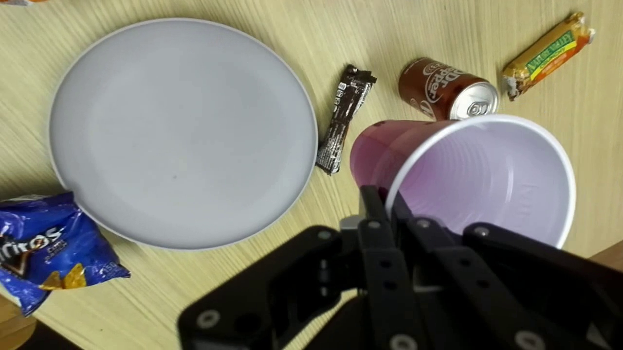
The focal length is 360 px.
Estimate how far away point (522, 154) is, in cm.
18.1
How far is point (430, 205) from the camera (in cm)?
25.0
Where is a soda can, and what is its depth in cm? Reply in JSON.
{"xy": [450, 94], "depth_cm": 34.0}
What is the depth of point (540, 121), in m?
0.502
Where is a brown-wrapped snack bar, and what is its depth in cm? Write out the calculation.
Pixel: (563, 42)
Endpoints: (535, 42), (556, 68)
Apparent size = sqrt((556 - 535)^2 + (68 - 42)^2) = 33 px
Actual size ≈ 4.0 cm
Distance from the camera = focal length * actual size / apparent size = 360 * 4.0 / 33 = 43.6 cm
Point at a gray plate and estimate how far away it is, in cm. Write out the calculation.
Pixel: (185, 131)
Endpoints: (183, 18), (183, 248)
Apparent size = 248 - 18 = 230 px
Actual size ≈ 25.6 cm
Distance from the camera = focal length * actual size / apparent size = 360 * 25.6 / 230 = 40.1 cm
